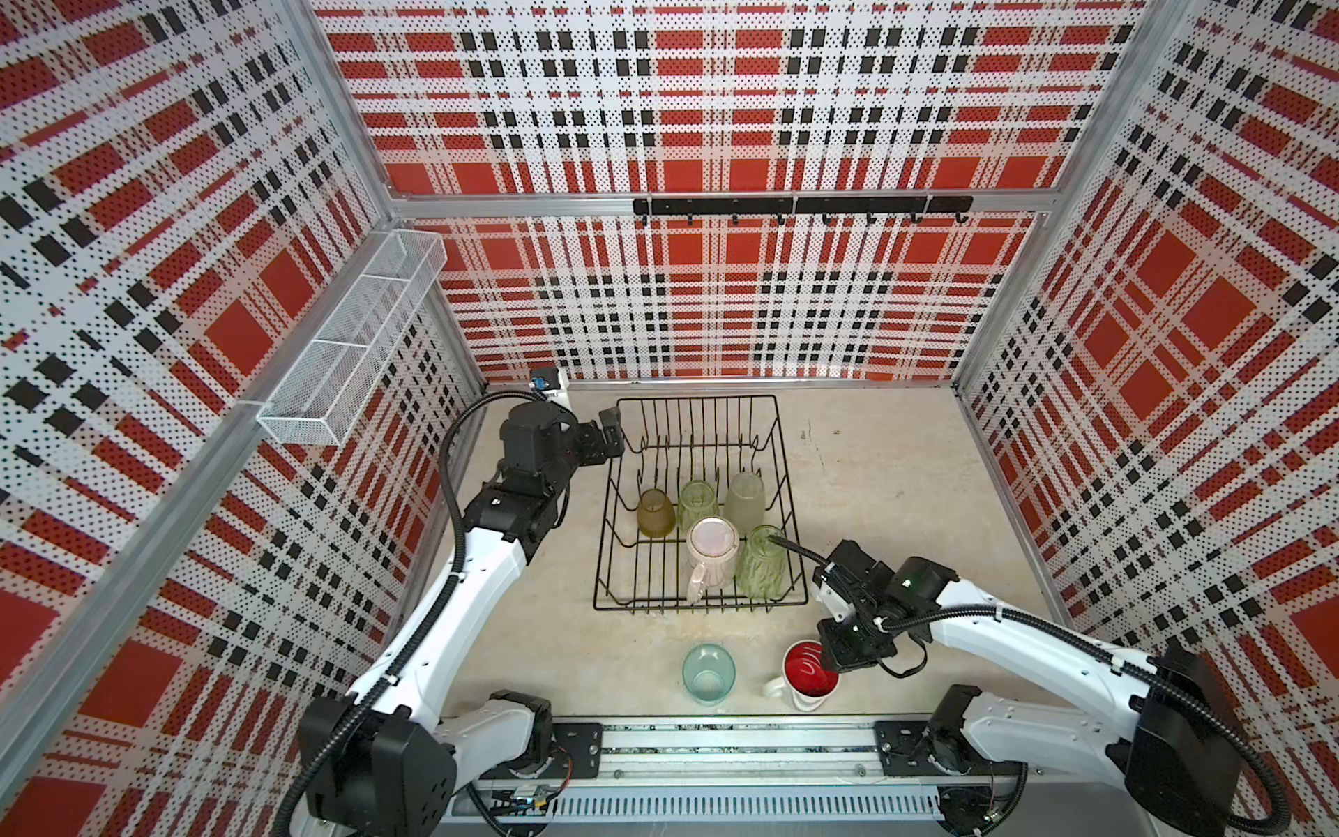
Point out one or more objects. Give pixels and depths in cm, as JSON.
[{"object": "teal glass cup", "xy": [708, 671], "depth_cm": 81.6}, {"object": "aluminium base rail", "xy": [759, 777], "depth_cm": 73.6}]
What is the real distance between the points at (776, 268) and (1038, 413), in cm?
59.4
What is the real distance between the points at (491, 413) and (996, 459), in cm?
115.3
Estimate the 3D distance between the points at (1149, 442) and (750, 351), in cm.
75.8
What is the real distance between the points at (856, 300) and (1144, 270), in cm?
48.1
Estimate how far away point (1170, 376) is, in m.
0.724
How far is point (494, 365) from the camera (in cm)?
123.5
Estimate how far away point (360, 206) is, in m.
0.864
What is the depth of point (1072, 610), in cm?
92.4
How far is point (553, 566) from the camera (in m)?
0.954
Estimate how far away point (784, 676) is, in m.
0.745
